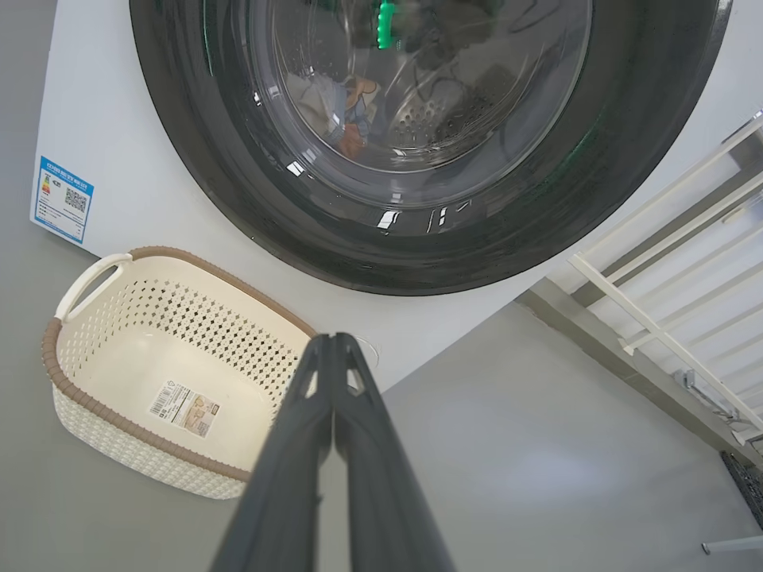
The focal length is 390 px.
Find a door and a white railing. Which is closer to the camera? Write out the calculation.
Door: pixel (456, 245), depth ~ 39.6 cm
White railing: pixel (709, 263), depth ~ 127.7 cm
Comparison: 39.6 < 127.7
Closer to the camera: door
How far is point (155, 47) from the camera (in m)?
0.317
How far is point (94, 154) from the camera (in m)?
0.423
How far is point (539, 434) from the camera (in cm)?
91.4
